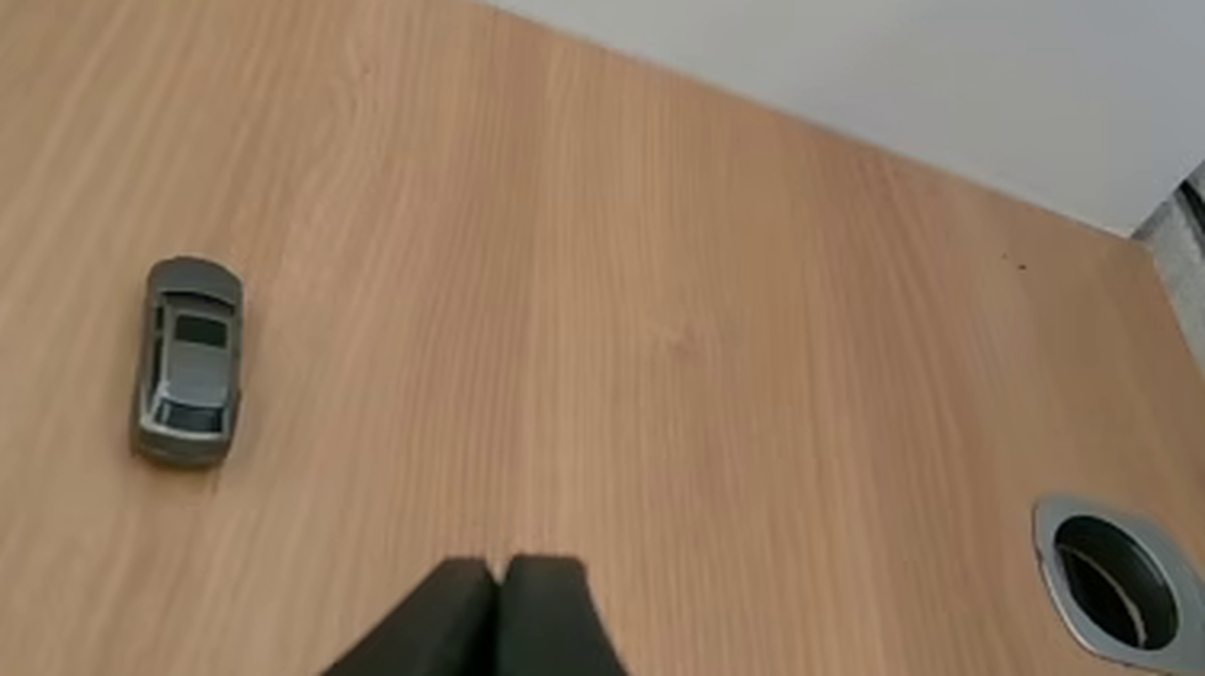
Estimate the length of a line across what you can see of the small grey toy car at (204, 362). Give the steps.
True span ≈ 2.5 cm
Endpoints: (143, 356), (238, 366)
Apparent span = √((238 − 143)² + (366 − 356)²) = 96 px
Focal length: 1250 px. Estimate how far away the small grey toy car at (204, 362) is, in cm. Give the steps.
Distance = focal length × true span / apparent span = 1250 × 2.5 / 96 = 32.6 cm
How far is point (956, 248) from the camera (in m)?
0.572
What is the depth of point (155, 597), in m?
0.305
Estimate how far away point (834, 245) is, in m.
0.531
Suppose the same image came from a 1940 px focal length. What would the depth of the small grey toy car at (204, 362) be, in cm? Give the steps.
Distance = focal length × true span / apparent span = 1940 × 2.5 / 96 = 50.5 cm
